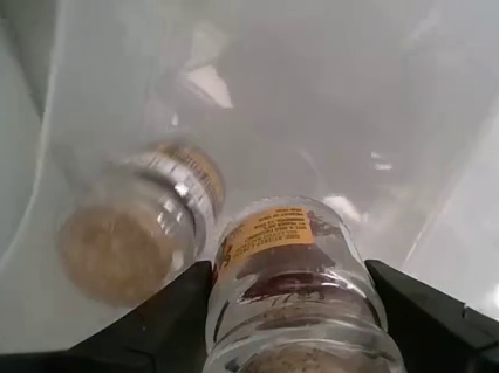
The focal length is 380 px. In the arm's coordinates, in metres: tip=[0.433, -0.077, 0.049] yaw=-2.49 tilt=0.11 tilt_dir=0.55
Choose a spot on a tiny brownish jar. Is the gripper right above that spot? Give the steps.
Tiny brownish jar: at (294, 306)
Where the gripper would land: (293, 275)
Gap right in the image ≈ 0.000 m
Gap up in the image ≈ 0.012 m, ignoring height (the point only appears below the landing spot because of the viewpoint)
Image right, in the arm's axes = (cos(yaw), sin(yaw)) = (cos(-2.49), sin(-2.49)) = (-0.795, -0.606)
Image up, in the arm's axes = (-sin(yaw), cos(yaw)) = (0.606, -0.795)
Move = gap right × image right + gap up × image up = 0.000 × (-0.795, -0.606) + 0.012 × (0.606, -0.795) = (0.007, -0.010) m
Goal = tip + move = (0.433, -0.077) + (0.007, -0.010) = (0.440, -0.087) m
Length of the move = √(0.007² + (-0.010)²) = 0.012 m
Lined up (within 0.02 m)? 0.012 < 0.02, so yes
